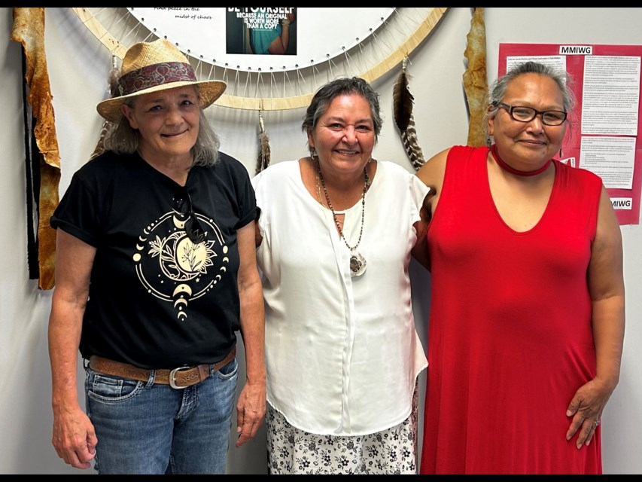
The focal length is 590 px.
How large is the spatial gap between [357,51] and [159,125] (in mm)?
688

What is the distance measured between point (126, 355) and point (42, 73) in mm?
787

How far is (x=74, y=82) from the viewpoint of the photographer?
1613 millimetres

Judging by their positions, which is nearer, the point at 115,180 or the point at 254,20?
the point at 115,180

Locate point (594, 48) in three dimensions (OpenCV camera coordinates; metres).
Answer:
(0.80, -0.56, 1.72)

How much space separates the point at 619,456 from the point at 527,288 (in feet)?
2.70

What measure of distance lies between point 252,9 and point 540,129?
83 centimetres

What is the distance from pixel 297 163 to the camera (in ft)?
5.05

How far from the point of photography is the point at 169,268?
1251 millimetres

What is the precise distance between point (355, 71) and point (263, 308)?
0.73 m

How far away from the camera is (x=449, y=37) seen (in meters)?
1.71

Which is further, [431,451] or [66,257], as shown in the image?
[431,451]

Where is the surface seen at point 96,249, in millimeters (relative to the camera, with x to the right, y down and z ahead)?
(-475, 18, 1256)

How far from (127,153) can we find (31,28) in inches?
21.1

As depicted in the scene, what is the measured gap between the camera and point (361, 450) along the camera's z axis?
1.50 meters

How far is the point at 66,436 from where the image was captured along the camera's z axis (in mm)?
1255

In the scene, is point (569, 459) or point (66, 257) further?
point (569, 459)

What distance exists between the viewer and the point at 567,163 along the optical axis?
1757mm

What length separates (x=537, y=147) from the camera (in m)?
1.43

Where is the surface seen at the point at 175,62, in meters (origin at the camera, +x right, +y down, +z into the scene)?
(-0.31, -0.38, 1.26)

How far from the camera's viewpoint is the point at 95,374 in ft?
4.22
